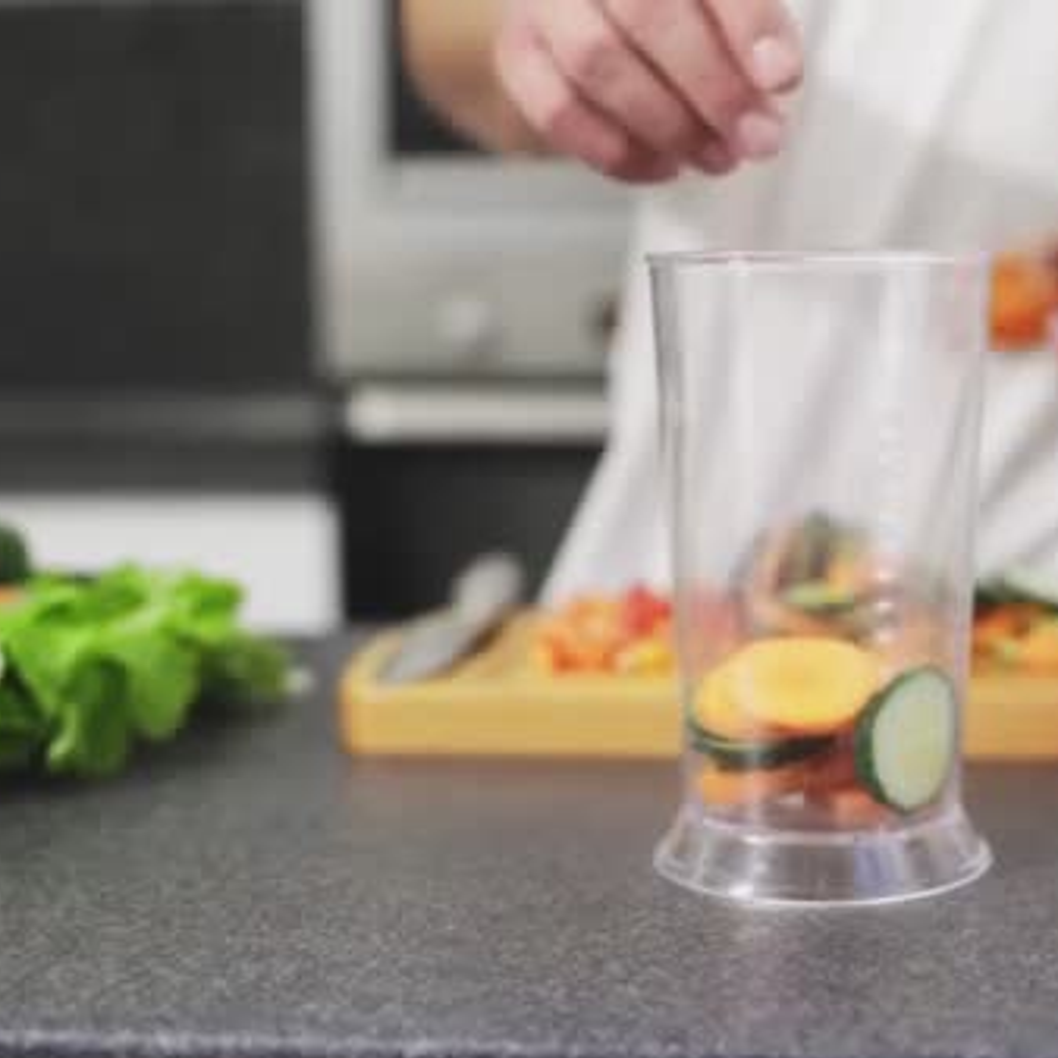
**The cucumber slice located at (755, 751): how long?**
0.040 m

**Please tell me how long the transparent blender pitcher located at (820, 569) is.**
0.190 m

**What is the true 3D distance from the cucumber slice located at (755, 751) to the wooden cutting board located at (651, 723)?**
0.198 m

**Let's figure out how wide the transparent blender pitcher located at (820, 569) is.**
0.087 m

